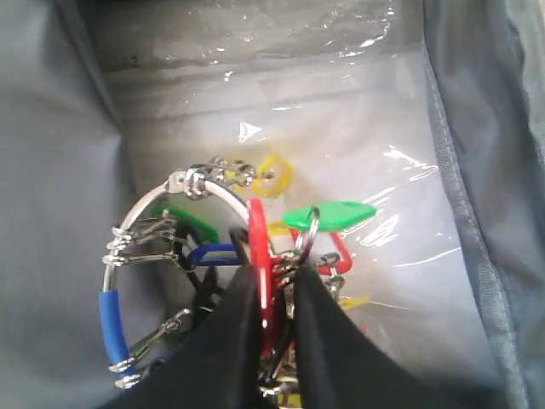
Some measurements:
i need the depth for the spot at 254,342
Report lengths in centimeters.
around 9.0 centimeters

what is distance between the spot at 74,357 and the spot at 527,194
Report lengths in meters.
around 0.227 meters

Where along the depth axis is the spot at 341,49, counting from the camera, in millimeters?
around 220 millimeters

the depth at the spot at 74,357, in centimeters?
around 22.6 centimeters

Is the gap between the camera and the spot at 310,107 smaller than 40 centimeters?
yes

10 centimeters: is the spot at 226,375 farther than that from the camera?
no

